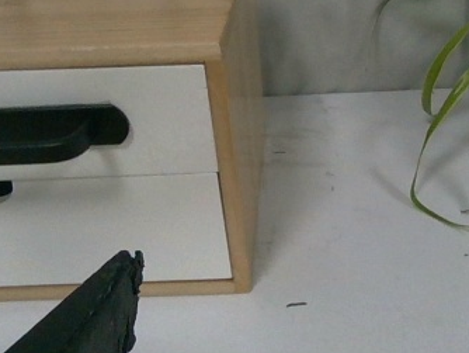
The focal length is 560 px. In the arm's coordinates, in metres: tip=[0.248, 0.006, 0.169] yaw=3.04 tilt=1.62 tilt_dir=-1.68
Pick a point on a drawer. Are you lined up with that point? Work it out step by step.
Drawer: at (164, 103)
Where the gripper would land if lowered straight down: below the picture
Error right in the picture ≈ -0.092 m
Error up in the picture ≈ 0.235 m
Picture right, in the arm's axes = (cos(yaw), sin(yaw)) = (cos(3.04), sin(3.04)) = (-0.995, 0.101)
Picture up, in the arm's axes = (-sin(yaw), cos(yaw)) = (-0.101, -0.995)
Move = error right * picture right + error up * picture up = -0.092 * (-0.995, 0.101) + 0.235 * (-0.101, -0.995) = (0.068, -0.243) m
New position = tip + move = (0.248, 0.006) + (0.068, -0.243) = (0.316, -0.237) m
Distance to move = sqrt(0.068^2 + (-0.243)^2) = 0.252 m
Lined up (within 0.02 m)? 0.252 >= 0.02, so no
